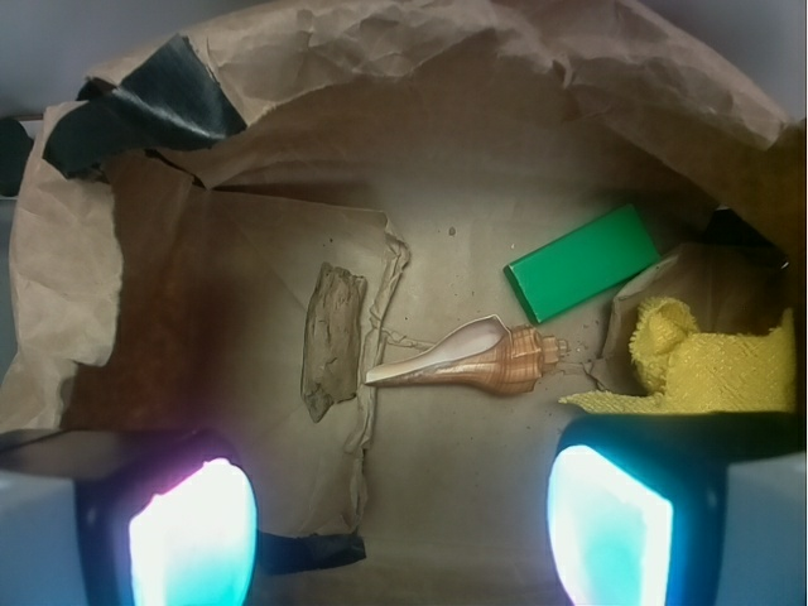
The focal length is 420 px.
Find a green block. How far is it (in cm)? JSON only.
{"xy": [581, 261], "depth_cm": 17.8}
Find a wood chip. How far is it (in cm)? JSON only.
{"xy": [331, 338], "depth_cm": 17.8}
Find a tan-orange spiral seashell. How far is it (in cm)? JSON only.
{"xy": [469, 359], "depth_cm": 17.2}
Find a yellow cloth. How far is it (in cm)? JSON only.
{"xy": [696, 364], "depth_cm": 14.5}
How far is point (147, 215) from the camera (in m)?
0.159
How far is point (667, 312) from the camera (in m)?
0.159
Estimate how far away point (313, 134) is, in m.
0.167
